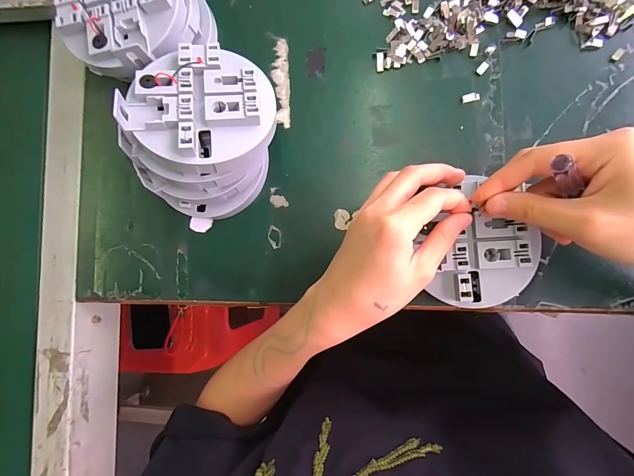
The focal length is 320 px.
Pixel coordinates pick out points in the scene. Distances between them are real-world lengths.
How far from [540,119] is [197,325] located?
1.927ft

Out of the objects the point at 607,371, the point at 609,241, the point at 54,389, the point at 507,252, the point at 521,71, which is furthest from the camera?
the point at 607,371

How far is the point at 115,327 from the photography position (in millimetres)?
351

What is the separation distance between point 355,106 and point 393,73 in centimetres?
4.4

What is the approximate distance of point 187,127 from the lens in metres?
0.217

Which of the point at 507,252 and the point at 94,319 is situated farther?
the point at 94,319

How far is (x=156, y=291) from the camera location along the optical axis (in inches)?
11.62

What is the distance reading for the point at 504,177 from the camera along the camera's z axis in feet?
0.690

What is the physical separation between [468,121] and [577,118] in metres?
0.085

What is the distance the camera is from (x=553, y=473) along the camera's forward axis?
19.3 centimetres

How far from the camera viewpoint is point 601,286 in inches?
10.08

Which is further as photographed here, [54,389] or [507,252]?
[54,389]

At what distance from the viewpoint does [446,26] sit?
0.909ft

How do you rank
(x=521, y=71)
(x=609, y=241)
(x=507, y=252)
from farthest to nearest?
(x=521, y=71) > (x=507, y=252) > (x=609, y=241)

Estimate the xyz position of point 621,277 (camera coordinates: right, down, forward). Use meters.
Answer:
(0.241, 0.031, 0.254)

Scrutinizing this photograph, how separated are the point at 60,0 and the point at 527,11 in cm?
38.7

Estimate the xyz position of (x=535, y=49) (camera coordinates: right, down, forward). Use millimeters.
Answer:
(185, -159, 272)

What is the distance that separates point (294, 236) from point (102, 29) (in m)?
0.225

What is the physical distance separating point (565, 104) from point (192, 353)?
637mm

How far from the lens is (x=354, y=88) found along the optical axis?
0.949 feet

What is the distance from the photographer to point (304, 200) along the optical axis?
0.287 m

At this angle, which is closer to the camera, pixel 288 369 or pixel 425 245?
pixel 425 245

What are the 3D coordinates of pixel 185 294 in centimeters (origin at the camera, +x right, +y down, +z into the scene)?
(-12.0, 5.1, 29.4)
